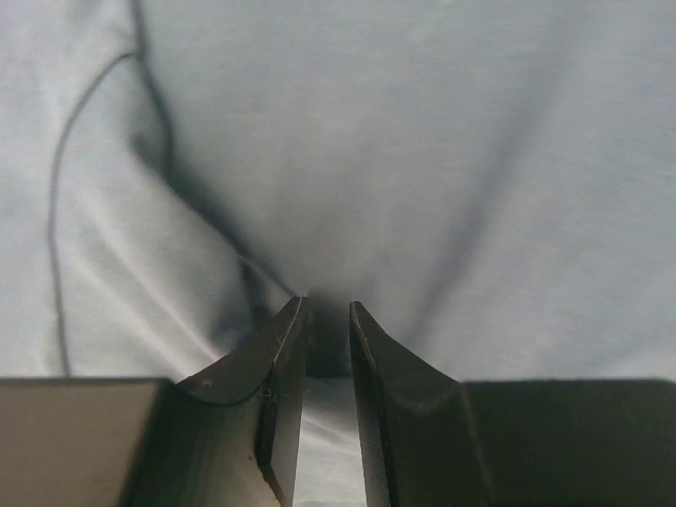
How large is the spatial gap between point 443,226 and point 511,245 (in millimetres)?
25

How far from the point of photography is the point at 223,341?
158 mm

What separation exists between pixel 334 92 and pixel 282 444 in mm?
95

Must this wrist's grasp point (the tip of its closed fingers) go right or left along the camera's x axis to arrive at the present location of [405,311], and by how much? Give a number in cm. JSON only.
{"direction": "right", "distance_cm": 3.0}

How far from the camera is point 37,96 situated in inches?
5.02

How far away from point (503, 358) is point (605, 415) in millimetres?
148

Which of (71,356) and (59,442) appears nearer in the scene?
(59,442)

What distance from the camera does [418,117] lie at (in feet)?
0.406

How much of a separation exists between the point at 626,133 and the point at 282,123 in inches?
4.05

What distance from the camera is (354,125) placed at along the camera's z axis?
12.6 cm

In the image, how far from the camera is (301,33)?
0.375 feet

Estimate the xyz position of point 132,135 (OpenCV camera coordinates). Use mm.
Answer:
(-61, -38, 128)

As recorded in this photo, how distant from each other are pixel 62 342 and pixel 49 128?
0.096 metres

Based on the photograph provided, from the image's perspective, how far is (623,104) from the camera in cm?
11.8

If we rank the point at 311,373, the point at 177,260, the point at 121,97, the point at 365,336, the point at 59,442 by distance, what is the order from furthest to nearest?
1. the point at 311,373
2. the point at 177,260
3. the point at 121,97
4. the point at 365,336
5. the point at 59,442

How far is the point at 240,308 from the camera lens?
0.156 m

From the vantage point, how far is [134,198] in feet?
0.447

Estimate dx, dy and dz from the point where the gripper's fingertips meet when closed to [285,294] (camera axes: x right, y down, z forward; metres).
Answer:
(-0.015, -0.004, 0.009)

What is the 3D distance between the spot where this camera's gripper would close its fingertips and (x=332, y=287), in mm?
10

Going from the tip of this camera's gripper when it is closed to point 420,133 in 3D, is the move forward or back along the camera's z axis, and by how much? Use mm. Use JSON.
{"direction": "back", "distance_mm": 24}

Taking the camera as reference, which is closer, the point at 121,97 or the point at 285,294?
the point at 121,97

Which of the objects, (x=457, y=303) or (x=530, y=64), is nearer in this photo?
(x=530, y=64)

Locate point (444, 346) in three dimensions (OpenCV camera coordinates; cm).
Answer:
(4.6, 3.6, 16.6)

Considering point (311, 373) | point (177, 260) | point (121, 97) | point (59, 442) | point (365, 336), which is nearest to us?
point (59, 442)

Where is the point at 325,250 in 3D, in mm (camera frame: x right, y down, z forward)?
(-1, -2, 148)

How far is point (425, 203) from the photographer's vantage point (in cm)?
13.7

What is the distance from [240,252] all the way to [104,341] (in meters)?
0.080
